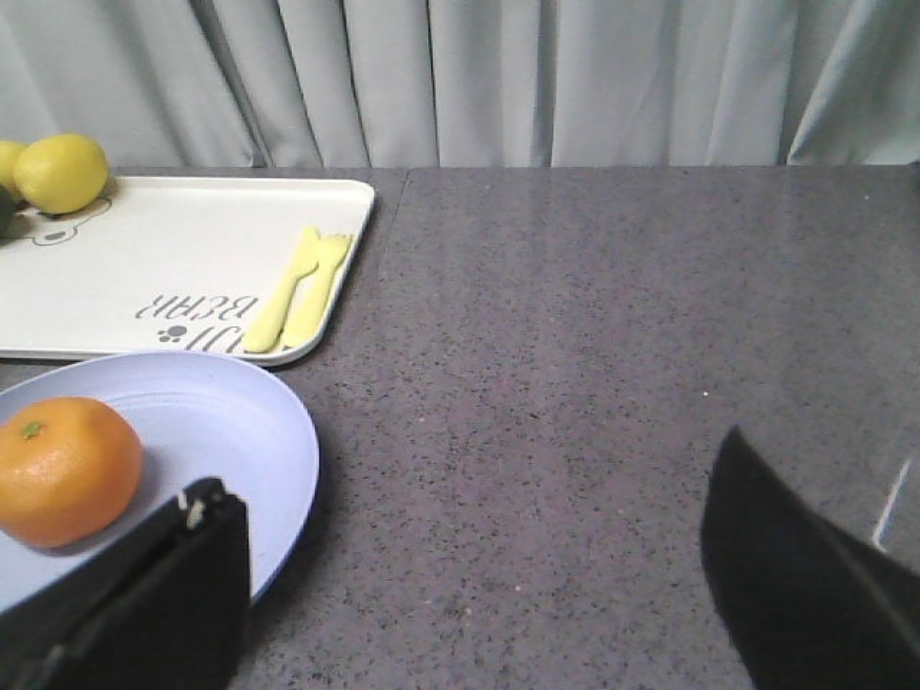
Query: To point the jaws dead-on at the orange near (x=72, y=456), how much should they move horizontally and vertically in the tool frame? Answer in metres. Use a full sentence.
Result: It's 0.184 m to the left and 0.103 m down in the gripper's frame.
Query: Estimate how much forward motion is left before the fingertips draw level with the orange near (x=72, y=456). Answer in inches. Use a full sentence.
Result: In the gripper's forward direction, the gap from the tips to the orange near (x=72, y=456) measures 7.6 in.
